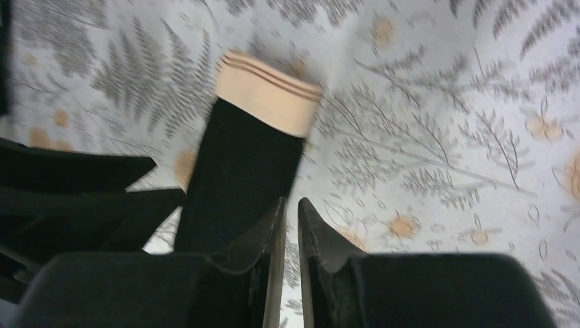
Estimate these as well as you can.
> Range to the surface at (392, 69)?
(A) 188 mm
(B) 131 mm
(C) 270 mm
(D) 387 mm
(A) 188 mm
> Am I right that the surface at (220, 108) is closer to the camera than the surface at (241, 64), or not?
(A) Yes
(B) No
(B) No
> Work out which of the surface at (433, 127) and the surface at (161, 186) is closer to the camera.
(A) the surface at (161, 186)
(B) the surface at (433, 127)
(B) the surface at (433, 127)
